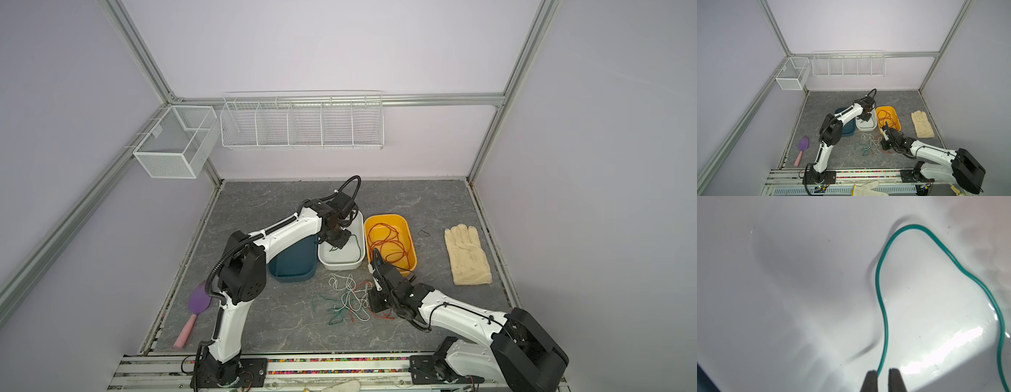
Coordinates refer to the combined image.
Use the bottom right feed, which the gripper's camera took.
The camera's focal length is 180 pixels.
Question: In this picture, how far from the camera is the white tray at 731,246?
Answer: It's roughly 14 centimeters from the lens.

Question: How far is the surface at 832,223 from me, looking through this camera?
Answer: Somewhere near 13 centimeters.

Question: please estimate depth for the surface at 780,361
Answer: I'd say 13 centimeters.

Question: How far away from the viewer does the surface at 793,238 sit?
Answer: Somewhere near 14 centimeters.

